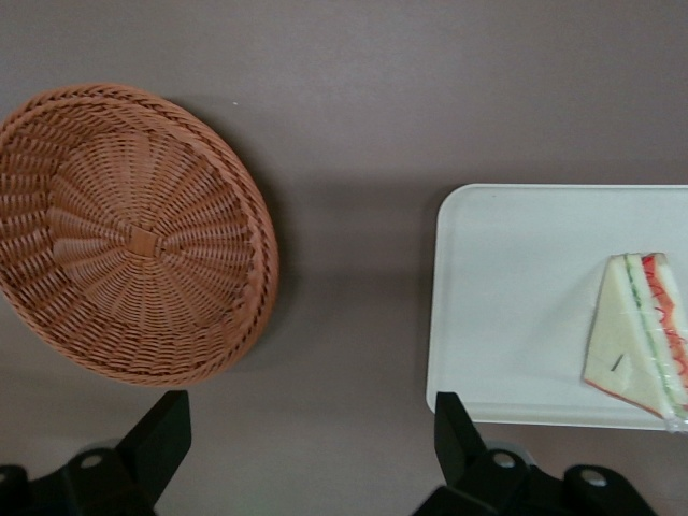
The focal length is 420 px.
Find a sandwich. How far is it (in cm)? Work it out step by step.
Position in the image: (640, 333)
Opposite edges: (635, 254), (635, 404)
Span in the image = 404 - 254 = 150 px
Physical span: about 13.9 cm
Distance = focal length * physical span / span in the image = 420 * 13.9 / 150 = 38.9 cm
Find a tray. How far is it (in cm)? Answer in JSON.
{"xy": [516, 289], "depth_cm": 42.1}
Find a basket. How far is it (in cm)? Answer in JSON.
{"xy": [129, 237], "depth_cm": 42.6}
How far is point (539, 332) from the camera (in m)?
0.43
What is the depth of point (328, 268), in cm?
43.2
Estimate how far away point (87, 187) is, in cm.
41.3
